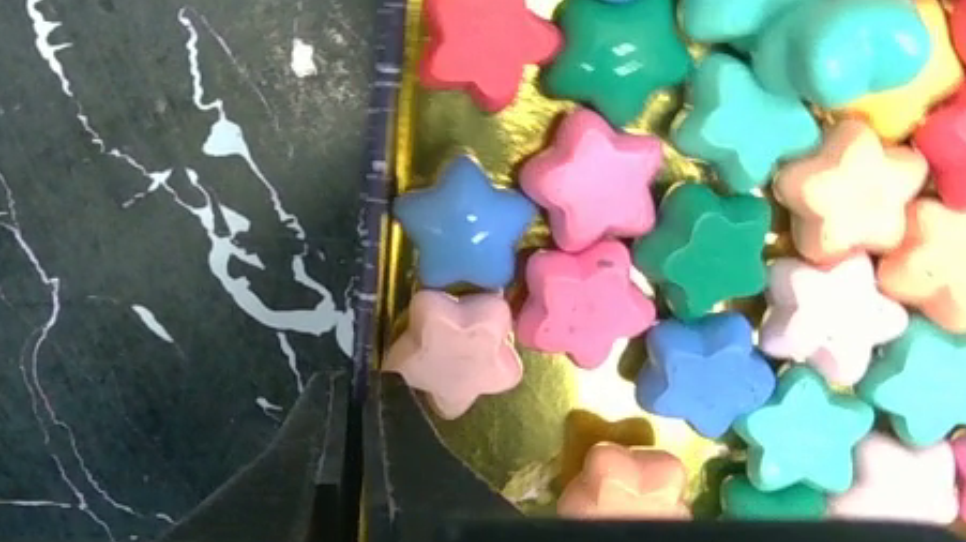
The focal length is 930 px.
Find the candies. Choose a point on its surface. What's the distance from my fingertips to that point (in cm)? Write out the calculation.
Where the fingertips would meet: at (358, 394), depth: about 14.9 cm
Candies: at (832, 181), depth: about 14.9 cm
Forward = object depth - fingertip depth = 14.9 - 14.9 = 0.0 cm
Right of the fingertips: about 7.6 cm
Down from the fingertips: about -3.4 cm
Total distance = sqrt(forward^2 + right^2 + down^2) = sqrt(0.0^2 + 7.6^2 + (-3.4)^2) = 8.3 cm
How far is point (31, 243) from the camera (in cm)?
18.2
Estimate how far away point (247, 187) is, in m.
0.177
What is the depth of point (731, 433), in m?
0.172
